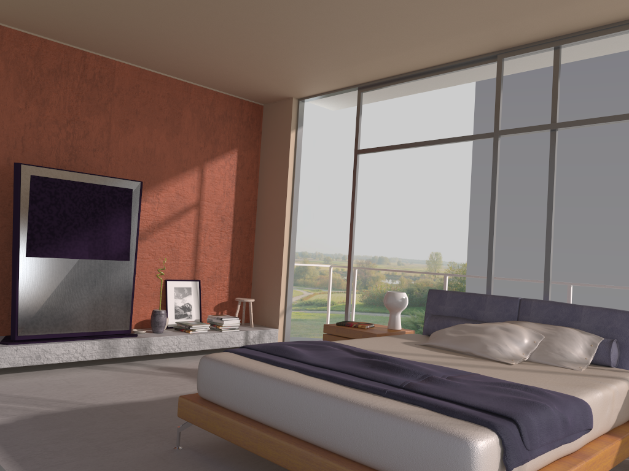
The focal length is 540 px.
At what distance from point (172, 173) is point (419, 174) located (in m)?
19.2

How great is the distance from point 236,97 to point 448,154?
19.0 meters

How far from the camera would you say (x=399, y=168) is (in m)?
24.2

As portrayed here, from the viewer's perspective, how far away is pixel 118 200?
17.8ft

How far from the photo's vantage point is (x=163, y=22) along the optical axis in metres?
4.78

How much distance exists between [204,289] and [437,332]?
3.40 metres

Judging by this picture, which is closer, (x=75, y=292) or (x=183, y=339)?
(x=75, y=292)

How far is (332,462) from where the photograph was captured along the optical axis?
7.70 feet

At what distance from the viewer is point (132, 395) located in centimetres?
431

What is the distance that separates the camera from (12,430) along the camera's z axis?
3.35m

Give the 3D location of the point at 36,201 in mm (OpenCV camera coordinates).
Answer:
(-2487, -305, 4874)

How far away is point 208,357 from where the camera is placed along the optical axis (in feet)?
10.5

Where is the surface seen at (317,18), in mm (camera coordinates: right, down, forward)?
(23, -1804, 4512)

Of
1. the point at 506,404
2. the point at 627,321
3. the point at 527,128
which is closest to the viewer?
the point at 506,404

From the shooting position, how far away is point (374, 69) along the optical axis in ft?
18.5

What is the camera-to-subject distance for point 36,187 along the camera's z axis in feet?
16.0

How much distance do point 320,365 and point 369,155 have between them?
21723 mm

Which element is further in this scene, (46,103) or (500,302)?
(46,103)

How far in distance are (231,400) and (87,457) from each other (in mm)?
877

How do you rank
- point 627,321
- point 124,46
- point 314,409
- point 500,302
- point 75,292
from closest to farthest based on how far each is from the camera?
point 314,409 < point 627,321 < point 500,302 < point 75,292 < point 124,46

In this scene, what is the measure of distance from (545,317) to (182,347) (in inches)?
141

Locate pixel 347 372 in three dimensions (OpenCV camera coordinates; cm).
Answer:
(17, 71, 283)

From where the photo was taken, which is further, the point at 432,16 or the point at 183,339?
the point at 183,339
